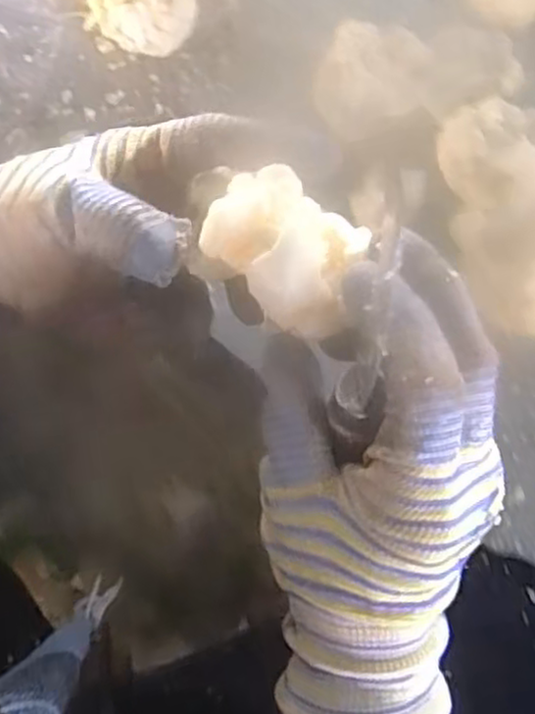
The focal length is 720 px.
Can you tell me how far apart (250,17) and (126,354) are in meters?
0.324

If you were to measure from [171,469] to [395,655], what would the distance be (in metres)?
0.414

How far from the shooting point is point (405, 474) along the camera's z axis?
0.663 ft

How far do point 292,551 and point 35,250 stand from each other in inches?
5.57

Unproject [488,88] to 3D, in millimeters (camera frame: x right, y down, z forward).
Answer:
(129, -157, 397)

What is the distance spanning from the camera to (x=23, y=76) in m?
0.435

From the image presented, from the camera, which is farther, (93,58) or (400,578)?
(93,58)

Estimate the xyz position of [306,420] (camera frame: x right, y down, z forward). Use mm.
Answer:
(13, 19, 234)

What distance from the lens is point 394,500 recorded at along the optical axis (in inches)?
8.16

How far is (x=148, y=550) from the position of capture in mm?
620

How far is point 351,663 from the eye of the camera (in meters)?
0.235

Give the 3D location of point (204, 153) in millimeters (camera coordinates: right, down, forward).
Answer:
(-24, -77, 263)

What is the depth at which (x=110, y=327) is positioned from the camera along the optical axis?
65.7 centimetres

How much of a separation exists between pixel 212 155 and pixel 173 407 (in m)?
0.403

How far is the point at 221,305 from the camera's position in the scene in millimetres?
406

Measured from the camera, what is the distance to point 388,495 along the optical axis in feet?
0.683

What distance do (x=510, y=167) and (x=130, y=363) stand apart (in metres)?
0.389

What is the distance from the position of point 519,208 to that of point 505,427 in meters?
0.119

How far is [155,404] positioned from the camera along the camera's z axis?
2.121 ft
